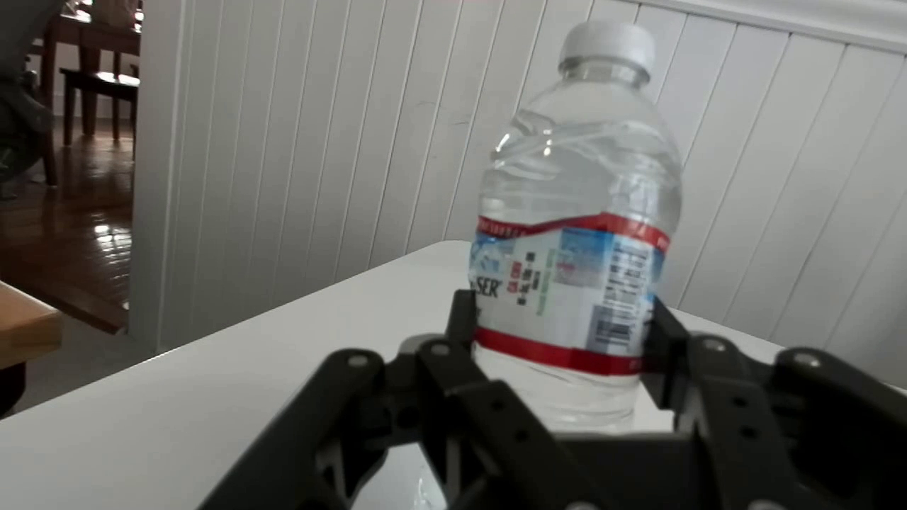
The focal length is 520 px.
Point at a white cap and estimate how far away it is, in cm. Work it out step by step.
Pixel: (609, 44)
Edge pixels: (565, 40), (654, 50)
Apparent span = sqrt((654 - 565)^2 + (50 - 40)^2) = 90 px
Real span: about 2.7 cm
Depth = focal length * real span / apparent span = 520 * 2.7 / 90 = 15.6 cm
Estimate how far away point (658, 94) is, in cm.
95.6
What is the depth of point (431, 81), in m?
1.088
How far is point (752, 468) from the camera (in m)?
0.077
